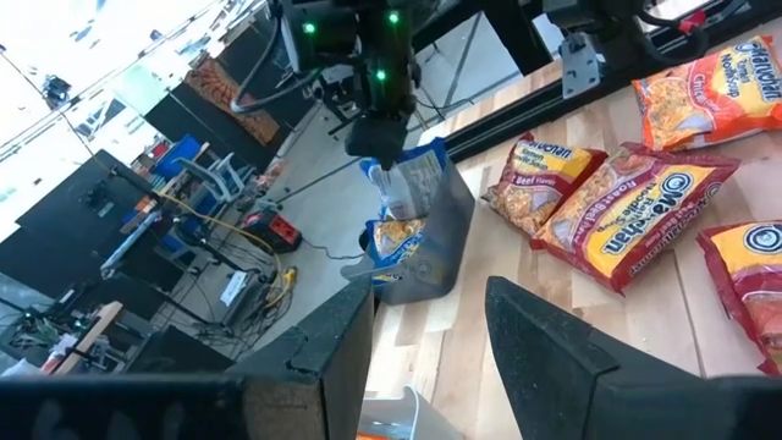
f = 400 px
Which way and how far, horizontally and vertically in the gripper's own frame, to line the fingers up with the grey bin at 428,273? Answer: right: 0.028 meters; down: 0.157 meters
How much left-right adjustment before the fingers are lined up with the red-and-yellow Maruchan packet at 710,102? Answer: right: 0.286 meters
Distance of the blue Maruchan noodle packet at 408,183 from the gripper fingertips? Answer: 0.411 meters
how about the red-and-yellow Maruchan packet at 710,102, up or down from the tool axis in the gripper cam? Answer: up
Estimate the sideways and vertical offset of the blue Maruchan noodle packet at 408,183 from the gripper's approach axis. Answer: right: 0.007 meters; down: 0.072 meters
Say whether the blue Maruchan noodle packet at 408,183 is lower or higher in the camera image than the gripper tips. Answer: higher
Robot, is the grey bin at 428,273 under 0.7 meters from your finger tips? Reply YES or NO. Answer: YES
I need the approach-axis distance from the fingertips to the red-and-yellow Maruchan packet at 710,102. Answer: 0.290 meters
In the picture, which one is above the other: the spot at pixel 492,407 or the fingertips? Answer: the fingertips
